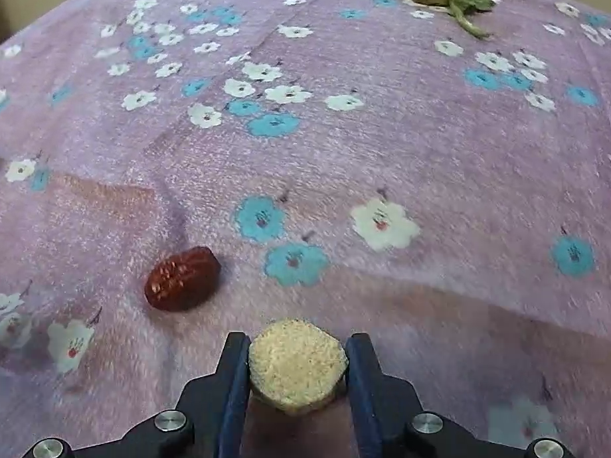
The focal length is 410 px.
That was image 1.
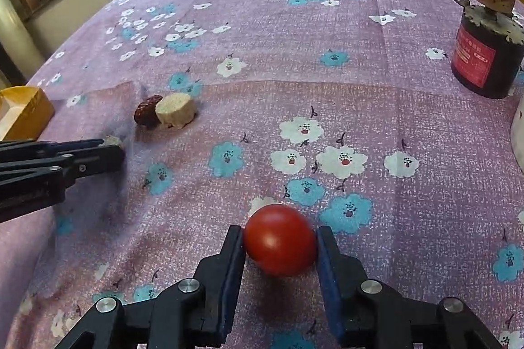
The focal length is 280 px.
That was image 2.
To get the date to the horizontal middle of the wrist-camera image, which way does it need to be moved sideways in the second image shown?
right
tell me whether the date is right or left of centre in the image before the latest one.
left
